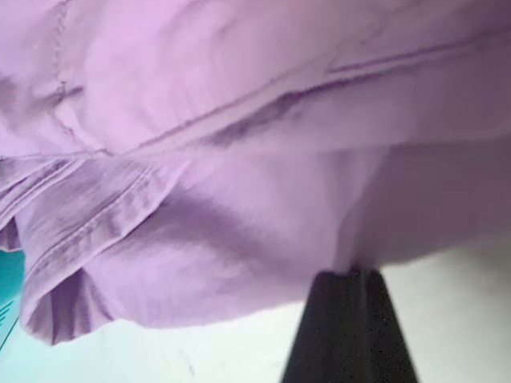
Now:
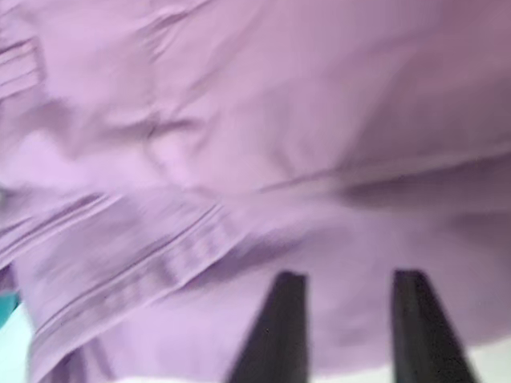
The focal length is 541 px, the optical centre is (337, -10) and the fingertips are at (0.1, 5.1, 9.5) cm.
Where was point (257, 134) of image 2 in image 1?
[119, 95]
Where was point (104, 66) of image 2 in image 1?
[33, 43]
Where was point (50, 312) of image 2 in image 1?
[31, 263]
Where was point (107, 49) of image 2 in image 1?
[34, 27]
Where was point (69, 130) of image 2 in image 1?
[13, 104]
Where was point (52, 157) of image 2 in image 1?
[1, 130]
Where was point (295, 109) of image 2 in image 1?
[145, 68]
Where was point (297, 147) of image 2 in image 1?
[154, 104]
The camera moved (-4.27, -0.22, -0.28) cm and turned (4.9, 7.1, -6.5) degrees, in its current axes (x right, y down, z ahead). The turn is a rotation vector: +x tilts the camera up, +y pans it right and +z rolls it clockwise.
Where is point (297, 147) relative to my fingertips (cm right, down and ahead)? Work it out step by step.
Same point in image 1: (154, 104)
Lens distortion: small
With the camera's turn undone = (154, 104) rotated by (-4.9, -7.1, 6.5) degrees = (55, 134)
Shift in x = 55 − 297 = -242 px
Pixels from centre = 55 − 337 = -282 px
Depth = (focal length × move right − pixels from centre × move ahead) / shift = (541 × (-4.27) − (-282) × (-0.28)) / (-242) = (-2310.07 − 78.96) / (-242) = -2389.03 / (-242) = 9.9 cm
Right of the camera ≈ -0.7 cm
Down from the camera ≈ 2.7 cm
Offset = (right, down, depth) − fingertips = (-0.7, 2.7, 9.9) − (0.1, 5.1, 9.5) = (-0.8, -2.4, 0.4) cm
Would closing now pinch that exact spot? no
